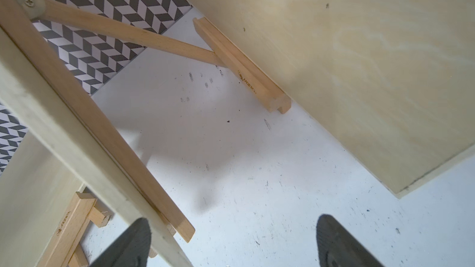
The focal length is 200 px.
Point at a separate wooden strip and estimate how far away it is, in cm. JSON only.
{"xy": [273, 99], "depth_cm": 20.8}
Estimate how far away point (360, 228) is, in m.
0.176
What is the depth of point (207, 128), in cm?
29.2
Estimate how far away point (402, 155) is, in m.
0.117
